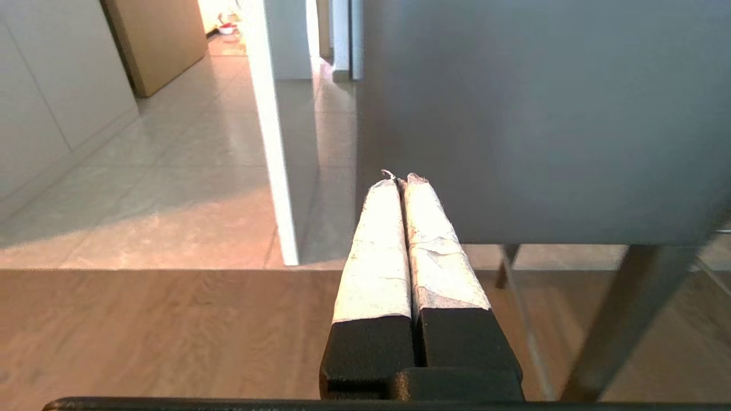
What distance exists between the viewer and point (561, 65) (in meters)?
0.238

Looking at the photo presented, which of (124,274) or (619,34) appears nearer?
(619,34)

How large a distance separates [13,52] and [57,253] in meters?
0.718

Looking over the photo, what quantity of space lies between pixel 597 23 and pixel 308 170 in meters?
1.102

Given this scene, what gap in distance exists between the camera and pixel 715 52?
0.766ft

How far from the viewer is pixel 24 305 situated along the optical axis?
0.940 m

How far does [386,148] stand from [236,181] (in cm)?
126.3

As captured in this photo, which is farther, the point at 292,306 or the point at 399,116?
the point at 292,306

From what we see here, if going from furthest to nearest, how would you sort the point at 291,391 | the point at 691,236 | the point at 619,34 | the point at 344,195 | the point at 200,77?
the point at 200,77
the point at 344,195
the point at 291,391
the point at 691,236
the point at 619,34

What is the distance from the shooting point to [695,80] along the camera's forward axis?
0.801ft

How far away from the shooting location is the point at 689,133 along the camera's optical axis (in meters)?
0.267

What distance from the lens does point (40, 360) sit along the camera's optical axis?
84.6 cm

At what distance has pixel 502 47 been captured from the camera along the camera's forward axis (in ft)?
0.759

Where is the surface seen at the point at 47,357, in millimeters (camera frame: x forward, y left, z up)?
(850, 749, -340)

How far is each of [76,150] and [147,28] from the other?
99.6cm

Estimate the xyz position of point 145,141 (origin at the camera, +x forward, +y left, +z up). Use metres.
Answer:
(1.650, 1.001, 0.314)

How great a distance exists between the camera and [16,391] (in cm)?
80.3

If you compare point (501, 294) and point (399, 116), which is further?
point (501, 294)

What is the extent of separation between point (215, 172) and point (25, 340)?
792 millimetres

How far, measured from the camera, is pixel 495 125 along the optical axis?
26.3cm

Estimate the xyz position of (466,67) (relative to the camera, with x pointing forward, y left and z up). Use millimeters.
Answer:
(239, -64, 94)

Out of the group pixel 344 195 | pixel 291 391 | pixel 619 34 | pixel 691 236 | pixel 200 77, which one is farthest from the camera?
pixel 200 77

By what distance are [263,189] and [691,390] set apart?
52.69 inches
